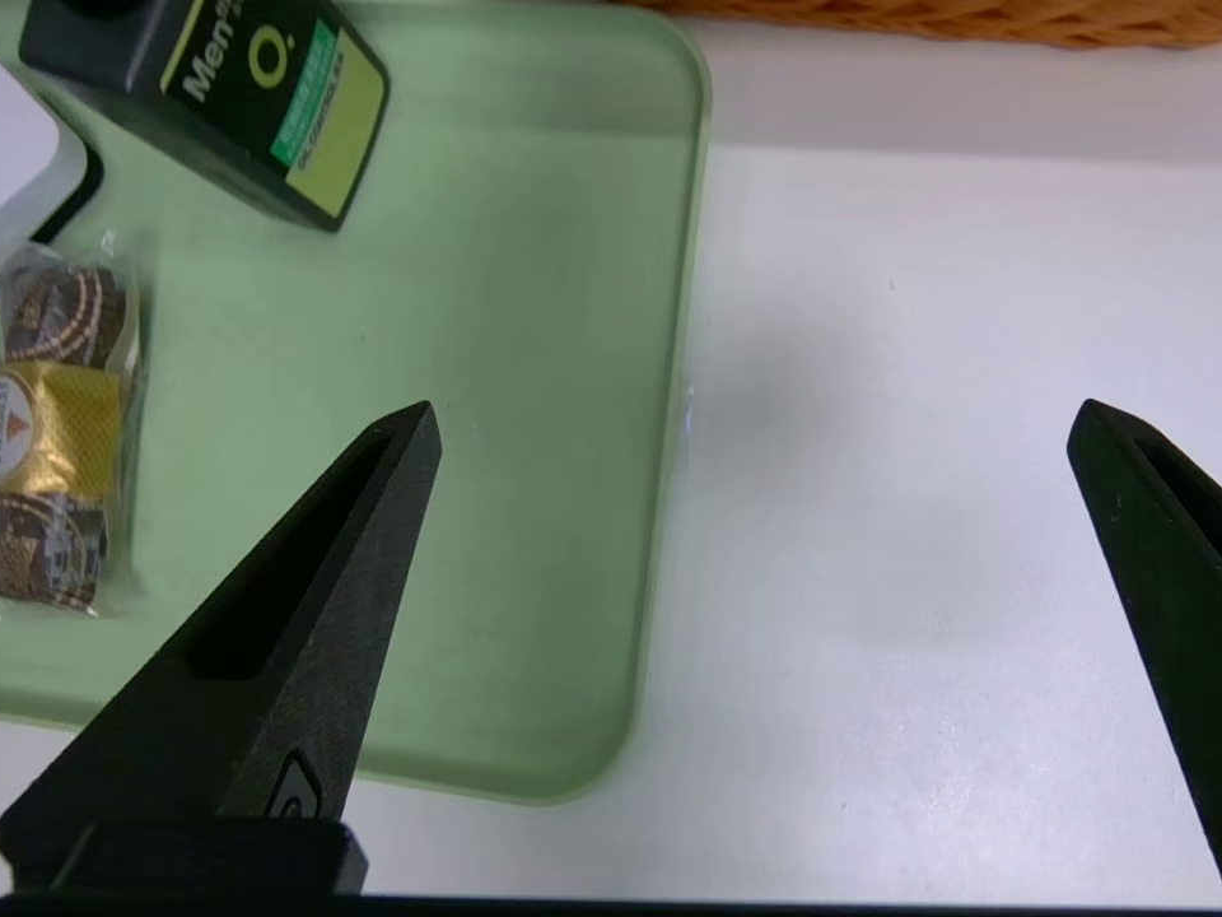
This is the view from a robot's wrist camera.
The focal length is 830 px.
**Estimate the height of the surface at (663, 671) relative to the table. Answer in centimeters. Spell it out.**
zero centimetres

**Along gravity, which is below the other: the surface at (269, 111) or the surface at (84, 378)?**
the surface at (84, 378)

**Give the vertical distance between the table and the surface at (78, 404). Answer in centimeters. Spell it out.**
three centimetres

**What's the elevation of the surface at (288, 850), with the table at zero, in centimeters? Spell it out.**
twenty-two centimetres

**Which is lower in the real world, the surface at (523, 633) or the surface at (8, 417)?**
the surface at (523, 633)

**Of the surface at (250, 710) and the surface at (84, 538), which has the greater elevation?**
the surface at (250, 710)

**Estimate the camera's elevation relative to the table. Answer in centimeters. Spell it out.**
twenty-eight centimetres

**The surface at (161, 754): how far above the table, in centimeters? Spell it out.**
twenty-two centimetres

